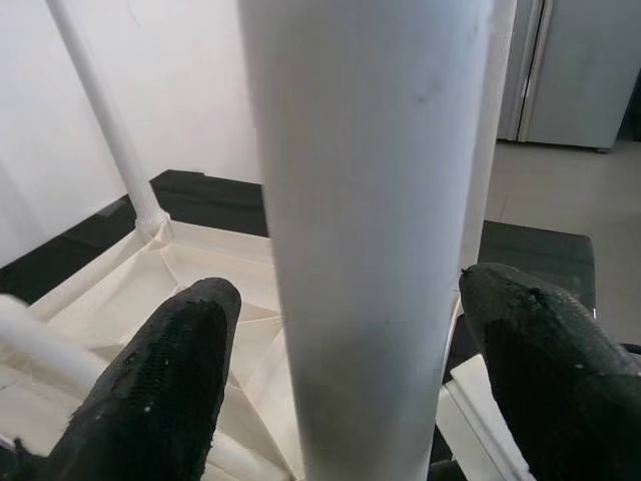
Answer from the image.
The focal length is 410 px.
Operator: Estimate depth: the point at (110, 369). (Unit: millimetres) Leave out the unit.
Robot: 66
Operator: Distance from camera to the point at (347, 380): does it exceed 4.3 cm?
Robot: yes
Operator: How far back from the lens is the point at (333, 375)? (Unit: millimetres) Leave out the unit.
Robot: 81
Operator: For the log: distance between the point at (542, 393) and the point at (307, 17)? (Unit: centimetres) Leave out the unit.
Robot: 6.7
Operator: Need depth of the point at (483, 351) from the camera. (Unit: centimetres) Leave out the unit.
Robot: 8.7
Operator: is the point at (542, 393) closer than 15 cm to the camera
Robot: yes
